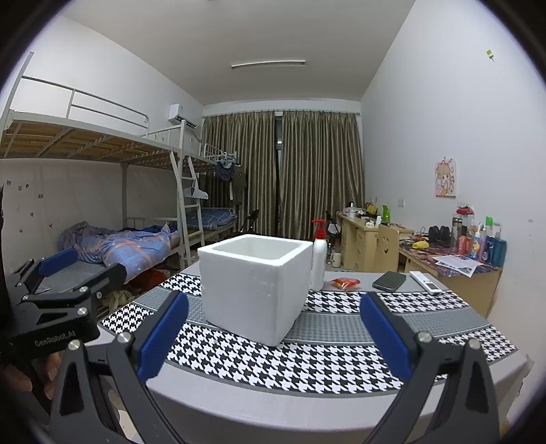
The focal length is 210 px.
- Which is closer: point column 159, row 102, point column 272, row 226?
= point column 159, row 102
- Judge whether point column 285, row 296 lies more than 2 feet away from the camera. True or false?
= false
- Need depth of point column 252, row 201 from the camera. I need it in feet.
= 13.0
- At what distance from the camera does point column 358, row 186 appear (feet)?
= 11.8
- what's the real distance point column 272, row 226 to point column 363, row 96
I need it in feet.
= 10.3
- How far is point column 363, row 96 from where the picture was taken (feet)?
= 10.1
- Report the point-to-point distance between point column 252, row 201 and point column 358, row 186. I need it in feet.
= 6.7
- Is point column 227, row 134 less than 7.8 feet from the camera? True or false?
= false
